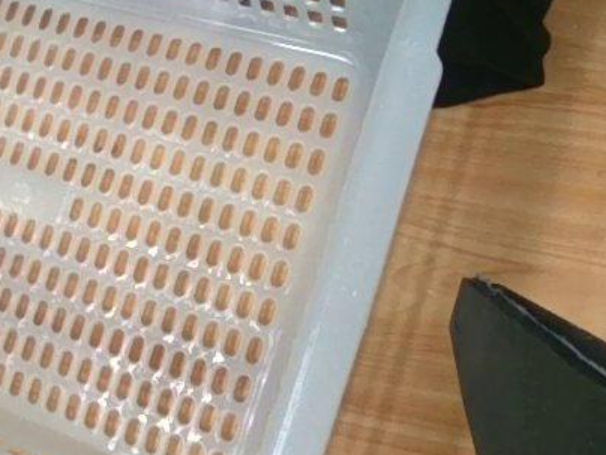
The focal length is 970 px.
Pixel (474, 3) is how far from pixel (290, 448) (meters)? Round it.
around 0.16 metres
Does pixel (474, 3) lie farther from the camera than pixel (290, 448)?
yes
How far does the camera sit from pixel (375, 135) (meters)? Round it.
around 0.29 metres
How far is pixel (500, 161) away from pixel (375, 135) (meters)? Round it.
around 0.11 metres
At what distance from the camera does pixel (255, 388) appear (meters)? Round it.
around 0.38 metres
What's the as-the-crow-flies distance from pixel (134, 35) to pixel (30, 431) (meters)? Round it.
around 0.18 metres
